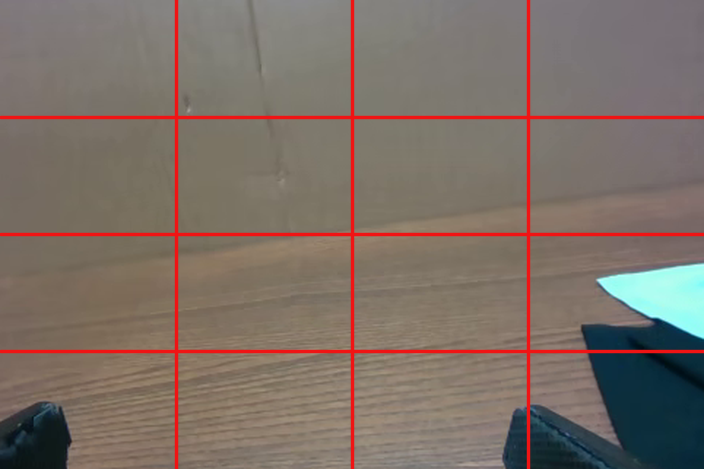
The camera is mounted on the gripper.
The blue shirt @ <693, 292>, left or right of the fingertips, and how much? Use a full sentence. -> For the fingers to line up with the blue shirt @ <693, 292>, the hand should shift 32.5 centimetres right.
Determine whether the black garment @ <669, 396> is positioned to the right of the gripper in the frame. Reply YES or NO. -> YES
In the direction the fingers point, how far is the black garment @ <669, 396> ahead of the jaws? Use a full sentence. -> Along the gripper's pointing direction, the black garment @ <669, 396> lies ahead of the fingertips by 16.1 centimetres.
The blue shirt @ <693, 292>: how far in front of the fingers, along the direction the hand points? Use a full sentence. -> The approach-axis offset between the TCP and the blue shirt @ <693, 292> is 26.1 centimetres.
